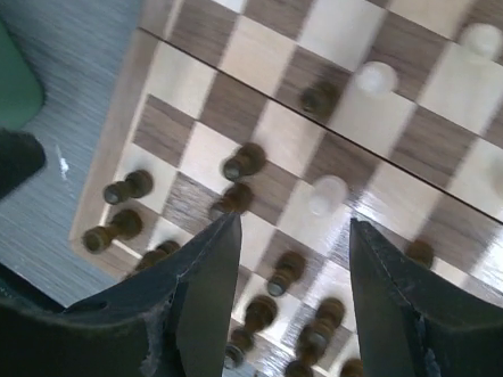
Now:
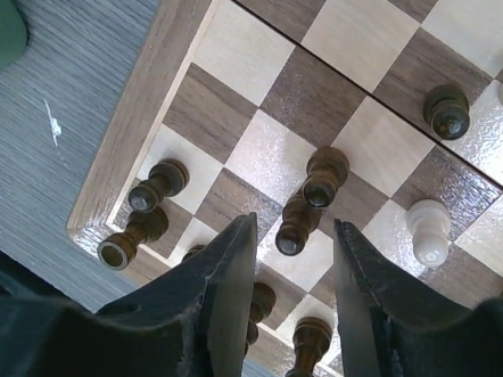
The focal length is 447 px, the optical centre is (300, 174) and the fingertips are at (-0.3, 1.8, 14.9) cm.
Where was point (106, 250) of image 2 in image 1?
[89, 238]
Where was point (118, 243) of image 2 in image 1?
[99, 232]
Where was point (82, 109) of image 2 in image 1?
[83, 148]
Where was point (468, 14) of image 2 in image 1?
[325, 30]
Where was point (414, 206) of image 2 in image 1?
[317, 181]
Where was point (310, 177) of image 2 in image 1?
[238, 169]
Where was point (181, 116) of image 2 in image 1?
[144, 135]
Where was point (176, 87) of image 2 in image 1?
[139, 113]
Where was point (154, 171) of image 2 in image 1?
[125, 177]
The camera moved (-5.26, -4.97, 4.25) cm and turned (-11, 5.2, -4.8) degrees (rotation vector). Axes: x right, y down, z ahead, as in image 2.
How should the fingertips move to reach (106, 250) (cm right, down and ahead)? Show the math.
Match in image 1: (89, 238)
Lens distortion: small
With the camera's turn undone = (89, 238) rotated by (11, -5.2, 4.8) degrees = (37, 132)
Disparity in y = 132 − 250 = -118 px
Pixels from centre = 132 − 174 = -42 px
Depth = (focal length × move down − pixels from centre × move ahead) / disparity = (447 × (-4.97) − (-42) × 4.25) / (-118) = (-2221.59 − (-178.5)) / (-118) = -2043.09 / (-118) = 17.3 cm
Right of the camera = (x − centre x) × depth / focal length = (106 − 300) × 17.3 / 447 = -7.5 cm
Down from the camera = (y − centre y) × depth / focal length = (250 − 174) × 17.3 / 447 = 2.9 cm
From the fingertips = (right, down, depth) − fingertips = (-7.5, 2.9, 17.3) − (-0.3, 1.8, 14.9) = (-7.2, 1.1, 2.4) cm
Between the fingers? no
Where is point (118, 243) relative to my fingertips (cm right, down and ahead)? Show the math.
Match in image 1: (99, 232)
Lens distortion: small
With the camera's turn undone = (99, 232) rotated by (11, -5.2, 4.8) degrees = (48, 127)
Disparity in y = 127 − 243 = -116 px
Pixels from centre = 127 − 174 = -47 px
Depth = (focal length × move down − pixels from centre × move ahead) / disparity = (447 × (-4.97) − (-47) × 4.25) / (-116) = (-2221.59 − (-199.75)) / (-116) = -2021.84 / (-116) = 17.4 cm
Right of the camera = (x − centre x) × depth / focal length = (118 − 300) × 17.4 / 447 = -7.1 cm
Down from the camera = (y − centre y) × depth / focal length = (243 − 174) × 17.4 / 447 = 2.7 cm
From the fingertips = (right, down, depth) − fingertips = (-7.1, 2.7, 17.4) − (-0.3, 1.8, 14.9) = (-6.8, 0.9, 2.5) cm
Between the fingers? no
